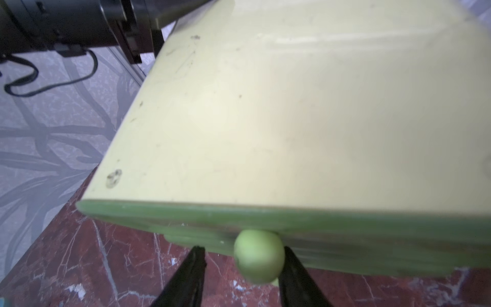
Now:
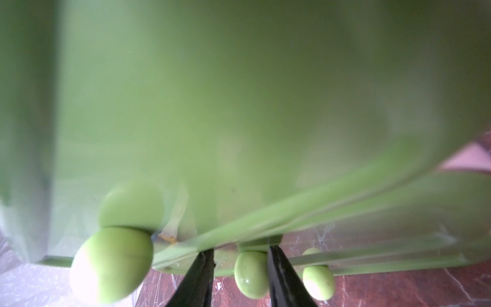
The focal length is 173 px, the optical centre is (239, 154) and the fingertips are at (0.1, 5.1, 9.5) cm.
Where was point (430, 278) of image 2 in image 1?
[356, 281]
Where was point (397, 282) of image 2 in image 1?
[336, 281]
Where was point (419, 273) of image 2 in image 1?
[349, 276]
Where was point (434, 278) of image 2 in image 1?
[358, 282]
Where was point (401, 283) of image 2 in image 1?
[339, 282]
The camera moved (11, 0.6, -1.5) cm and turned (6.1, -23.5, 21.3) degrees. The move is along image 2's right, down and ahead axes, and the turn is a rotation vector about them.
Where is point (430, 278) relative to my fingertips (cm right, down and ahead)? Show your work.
Match in image 1: (356, 281)
Lens distortion: small
Without the rotation = (356, 281) rotated by (-6.1, 23.5, -21.3) degrees = (636, 301)
Shift in x = 636 − 430 = 206 px
Pixels from centre = 636 − 239 = 397 px
Depth = (focal length × move right − pixels from centre × move ahead) ÷ shift = (173 × 11 − 397 × (-1.5)) ÷ 206 = (1903 − (-595.5)) ÷ 206 = 2498.5 ÷ 206 = 12.1 cm
Right of the camera ≈ 13.4 cm
Down from the camera ≈ 8.1 cm
From the fingertips = (right, down, depth) − fingertips = (13.4, 8.1, 12.1) − (0.1, 5.1, 9.5) = (13.3, 3.0, 2.6) cm
Would closing now pinch that exact spot? no
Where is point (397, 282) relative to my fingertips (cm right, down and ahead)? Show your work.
Match in image 1: (336, 281)
Lens distortion: small
Without the rotation = (336, 281) rotated by (-6.1, 23.5, -21.3) degrees = (577, 303)
Shift in x = 577 − 397 = 180 px
Pixels from centre = 577 − 239 = 338 px
Depth = (focal length × move right − pixels from centre × move ahead) ÷ shift = (173 × 11 − 338 × (-1.5)) ÷ 180 = (1903 − (-507)) ÷ 180 = 2410 ÷ 180 = 13.4 cm
Right of the camera ≈ 12.2 cm
Down from the camera ≈ 9.3 cm
From the fingertips = (right, down, depth) − fingertips = (12.2, 9.3, 13.4) − (0.1, 5.1, 9.5) = (12.1, 4.2, 3.9) cm
Would closing now pinch that exact spot? no
